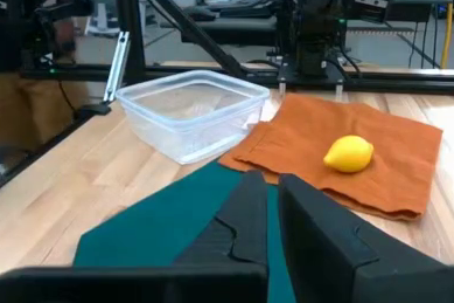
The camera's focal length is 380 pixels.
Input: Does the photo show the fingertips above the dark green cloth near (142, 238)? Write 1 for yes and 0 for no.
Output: 1
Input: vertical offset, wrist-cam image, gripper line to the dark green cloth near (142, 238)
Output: down: 16.7 centimeters
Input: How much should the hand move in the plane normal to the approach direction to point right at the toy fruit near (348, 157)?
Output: right: 12.8 centimeters, down: 13.4 centimeters
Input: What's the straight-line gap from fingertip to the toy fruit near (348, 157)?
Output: 35.2 centimeters
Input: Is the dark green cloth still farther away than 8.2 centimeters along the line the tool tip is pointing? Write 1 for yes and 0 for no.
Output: 1
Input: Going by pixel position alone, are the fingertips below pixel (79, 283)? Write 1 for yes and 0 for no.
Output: 0
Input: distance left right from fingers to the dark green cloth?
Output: left: 8.9 centimeters
